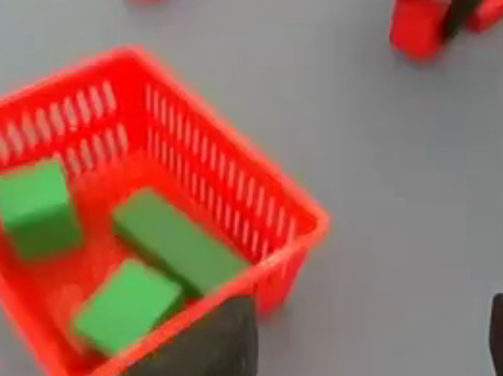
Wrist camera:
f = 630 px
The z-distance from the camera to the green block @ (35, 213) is 0.272 meters.
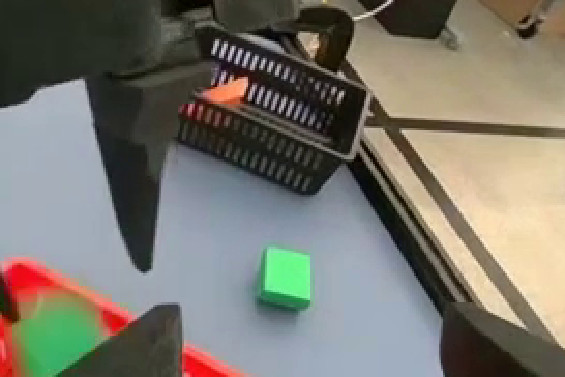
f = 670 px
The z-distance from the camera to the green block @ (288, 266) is 0.405 meters.
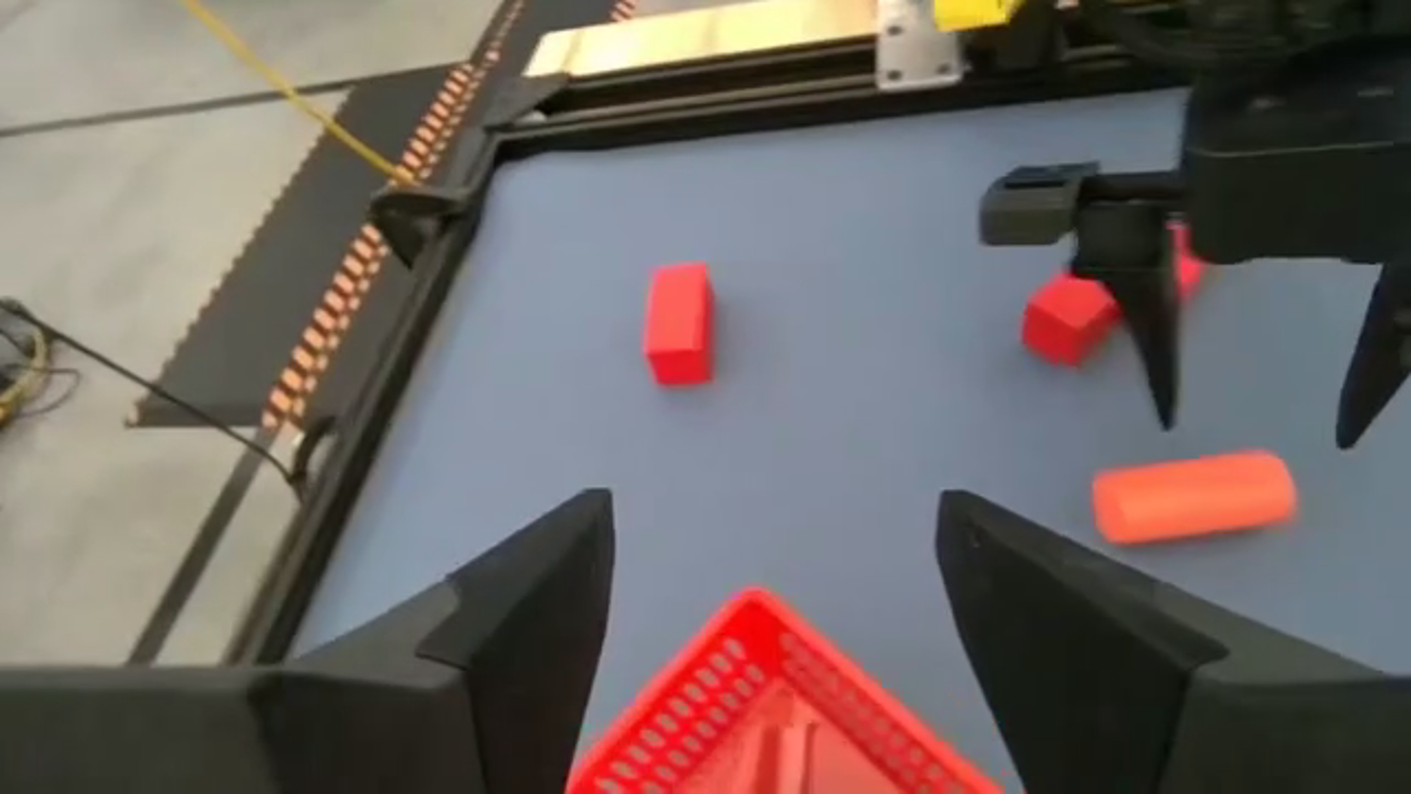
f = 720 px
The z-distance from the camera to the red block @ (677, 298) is 0.376 meters.
